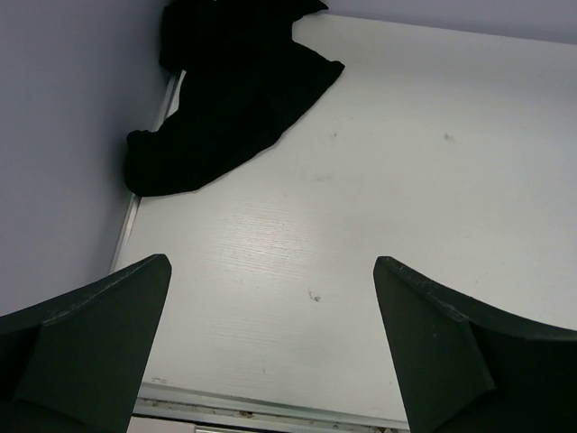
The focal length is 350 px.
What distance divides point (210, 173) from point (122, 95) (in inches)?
6.81

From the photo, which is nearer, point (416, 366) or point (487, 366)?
point (487, 366)

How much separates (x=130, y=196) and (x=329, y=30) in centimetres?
48.2

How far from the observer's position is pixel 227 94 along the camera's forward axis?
0.57 metres

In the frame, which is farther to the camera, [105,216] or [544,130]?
[544,130]

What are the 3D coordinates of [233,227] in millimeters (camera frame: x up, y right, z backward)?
(-8, -78, -529)

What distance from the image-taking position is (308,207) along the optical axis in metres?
0.54

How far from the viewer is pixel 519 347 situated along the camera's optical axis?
0.198 feet

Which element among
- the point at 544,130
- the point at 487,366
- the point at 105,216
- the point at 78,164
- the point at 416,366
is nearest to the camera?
the point at 487,366

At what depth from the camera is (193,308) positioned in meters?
0.49

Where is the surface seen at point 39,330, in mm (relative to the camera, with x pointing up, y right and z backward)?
(-23, -53, -75)

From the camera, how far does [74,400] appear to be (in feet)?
0.28

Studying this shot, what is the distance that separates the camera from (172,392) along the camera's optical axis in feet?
1.49

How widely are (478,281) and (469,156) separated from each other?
208 millimetres

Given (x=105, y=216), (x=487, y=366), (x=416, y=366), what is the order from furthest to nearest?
(x=105, y=216), (x=416, y=366), (x=487, y=366)

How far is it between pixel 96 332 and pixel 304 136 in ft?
1.73

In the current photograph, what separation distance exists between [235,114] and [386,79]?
11.15 inches

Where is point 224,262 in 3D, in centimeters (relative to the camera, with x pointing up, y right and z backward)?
(-5.7, -8.7, -51.1)

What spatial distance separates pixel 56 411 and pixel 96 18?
0.51 metres

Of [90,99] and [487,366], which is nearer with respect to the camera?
[487,366]

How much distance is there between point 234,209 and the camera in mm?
539

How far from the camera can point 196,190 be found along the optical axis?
551mm

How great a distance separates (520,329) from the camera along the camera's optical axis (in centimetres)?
6.7
